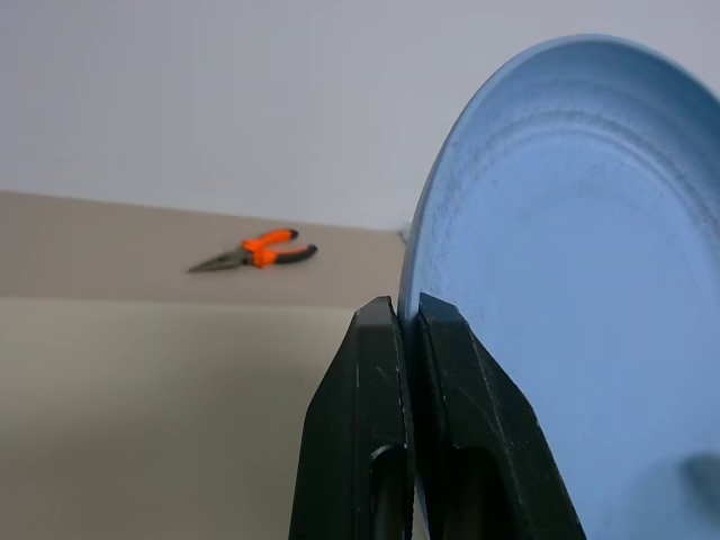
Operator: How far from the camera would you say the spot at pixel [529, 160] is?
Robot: 0.143 m
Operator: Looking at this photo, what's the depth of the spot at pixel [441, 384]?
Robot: 0.068 m
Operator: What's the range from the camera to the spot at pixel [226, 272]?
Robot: 0.483 m
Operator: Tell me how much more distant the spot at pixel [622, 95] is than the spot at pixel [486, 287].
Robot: 0.032 m
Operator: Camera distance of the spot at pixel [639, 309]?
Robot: 0.157 m
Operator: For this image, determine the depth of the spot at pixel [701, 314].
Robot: 0.175 m
